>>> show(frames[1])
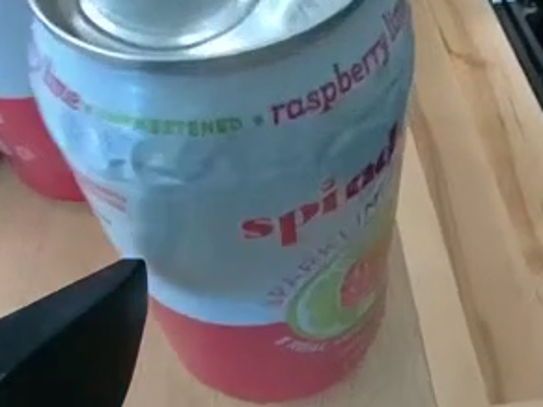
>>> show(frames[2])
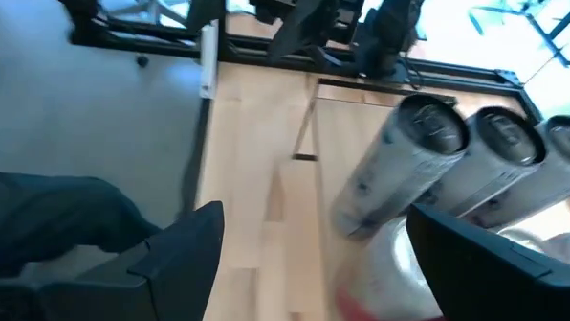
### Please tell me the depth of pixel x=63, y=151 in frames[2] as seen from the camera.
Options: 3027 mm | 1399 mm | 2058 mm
1399 mm

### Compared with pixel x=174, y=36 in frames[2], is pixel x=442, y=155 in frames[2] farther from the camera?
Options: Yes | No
No

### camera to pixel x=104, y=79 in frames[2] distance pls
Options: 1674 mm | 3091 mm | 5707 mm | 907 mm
1674 mm

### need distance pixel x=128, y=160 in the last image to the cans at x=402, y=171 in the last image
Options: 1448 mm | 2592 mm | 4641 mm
1448 mm

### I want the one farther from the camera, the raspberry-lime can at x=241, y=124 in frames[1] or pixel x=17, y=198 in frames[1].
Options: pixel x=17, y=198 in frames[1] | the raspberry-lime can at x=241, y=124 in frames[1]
pixel x=17, y=198 in frames[1]

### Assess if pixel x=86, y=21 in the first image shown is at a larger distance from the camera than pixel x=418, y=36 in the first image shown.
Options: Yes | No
No

